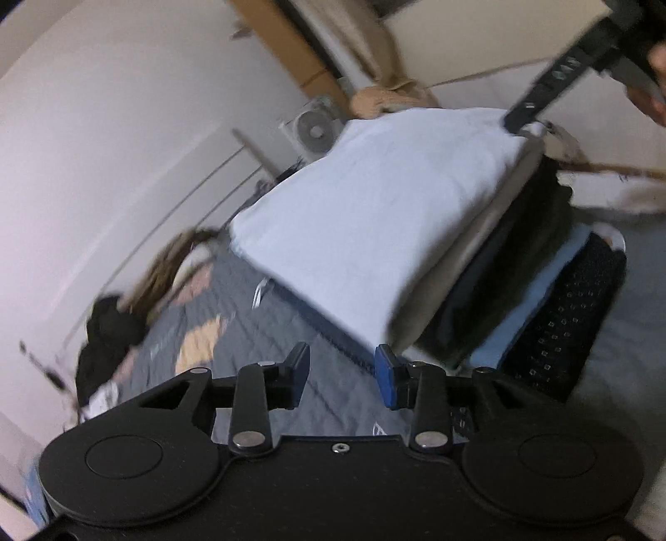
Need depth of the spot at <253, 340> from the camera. 0.65 m
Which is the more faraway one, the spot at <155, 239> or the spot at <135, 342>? the spot at <155, 239>
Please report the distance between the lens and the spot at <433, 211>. 0.20 m
